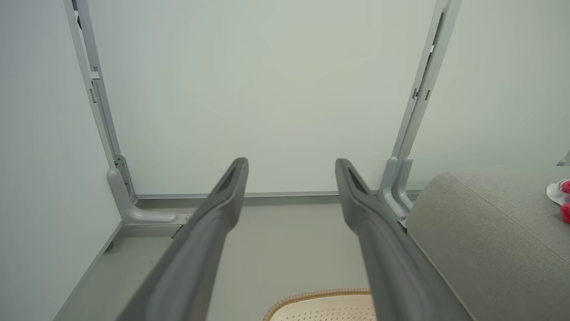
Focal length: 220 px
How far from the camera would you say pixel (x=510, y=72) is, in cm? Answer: 72.8 cm
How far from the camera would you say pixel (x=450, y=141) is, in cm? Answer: 82.8 cm
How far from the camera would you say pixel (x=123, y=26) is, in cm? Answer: 52.1 cm
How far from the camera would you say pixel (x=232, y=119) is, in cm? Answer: 67.1 cm
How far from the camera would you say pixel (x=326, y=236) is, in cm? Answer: 74.4 cm
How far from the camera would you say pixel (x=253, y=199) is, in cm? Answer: 88.9 cm
